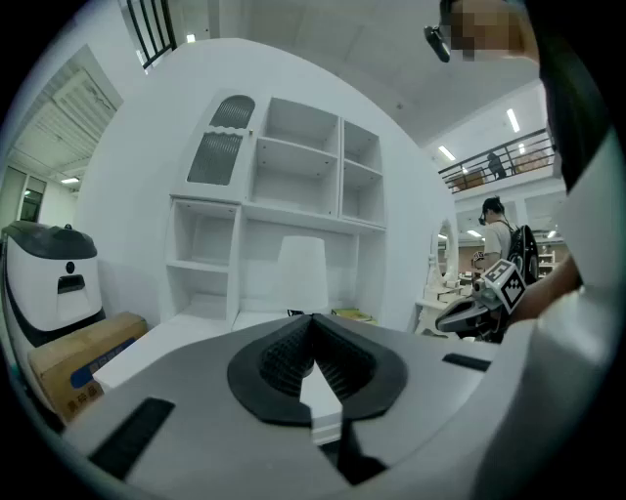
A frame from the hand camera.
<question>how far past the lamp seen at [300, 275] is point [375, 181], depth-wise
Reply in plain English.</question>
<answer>The depth gap between the lamp seen at [300, 275] and the farther point [375, 181] is 44.9 centimetres.</answer>
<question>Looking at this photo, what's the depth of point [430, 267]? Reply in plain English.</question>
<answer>The depth of point [430, 267] is 124.0 centimetres.</answer>
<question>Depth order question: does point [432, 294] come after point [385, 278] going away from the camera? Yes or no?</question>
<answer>yes</answer>
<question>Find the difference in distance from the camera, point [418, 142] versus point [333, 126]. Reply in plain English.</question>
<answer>In this image, point [418, 142] is behind point [333, 126] by roughly 158.5 centimetres.</answer>
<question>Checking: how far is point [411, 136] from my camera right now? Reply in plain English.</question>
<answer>The estimated depth of point [411, 136] from the camera is 227.9 centimetres.</answer>
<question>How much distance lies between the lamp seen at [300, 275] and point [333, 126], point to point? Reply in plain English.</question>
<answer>The distance separating the lamp seen at [300, 275] and point [333, 126] is roughly 90.6 centimetres.</answer>
